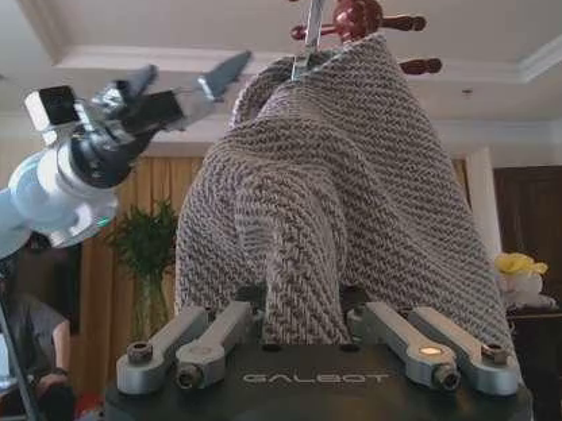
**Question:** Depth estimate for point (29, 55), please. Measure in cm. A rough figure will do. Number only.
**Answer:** 336

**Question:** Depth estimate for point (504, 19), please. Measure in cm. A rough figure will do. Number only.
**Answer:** 331

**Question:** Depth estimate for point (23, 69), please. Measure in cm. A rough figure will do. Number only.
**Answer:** 355

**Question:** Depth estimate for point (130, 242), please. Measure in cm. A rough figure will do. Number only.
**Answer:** 449

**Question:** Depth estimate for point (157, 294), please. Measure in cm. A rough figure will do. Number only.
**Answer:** 466

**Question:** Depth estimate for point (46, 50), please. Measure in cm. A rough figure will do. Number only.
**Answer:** 321

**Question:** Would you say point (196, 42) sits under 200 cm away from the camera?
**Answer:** No

